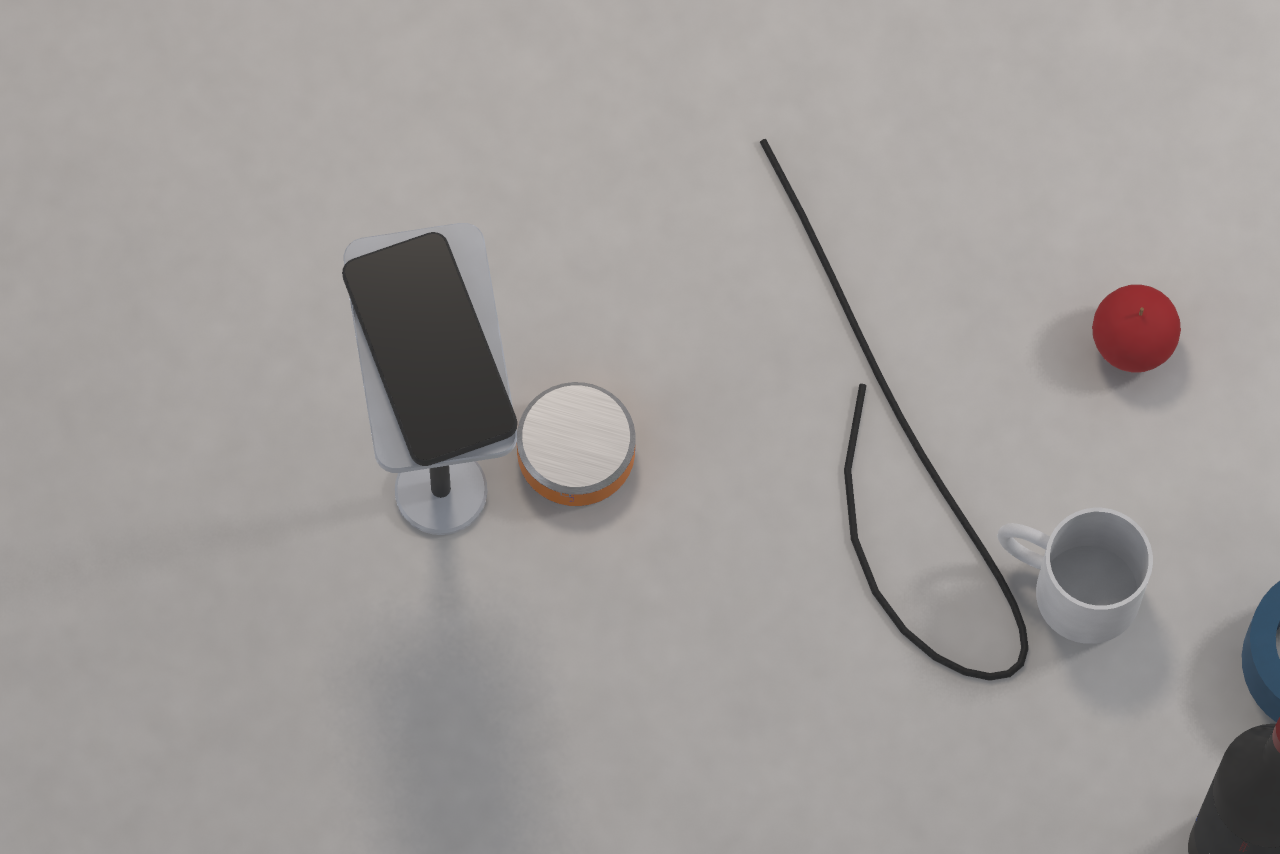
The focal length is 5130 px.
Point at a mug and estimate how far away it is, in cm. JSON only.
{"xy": [1087, 572], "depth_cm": 366.4}
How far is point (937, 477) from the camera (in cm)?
368.5
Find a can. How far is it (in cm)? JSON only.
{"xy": [576, 444], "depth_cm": 365.9}
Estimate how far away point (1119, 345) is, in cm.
367.5
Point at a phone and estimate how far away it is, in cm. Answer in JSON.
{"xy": [429, 349], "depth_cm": 338.8}
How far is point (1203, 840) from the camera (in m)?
3.529
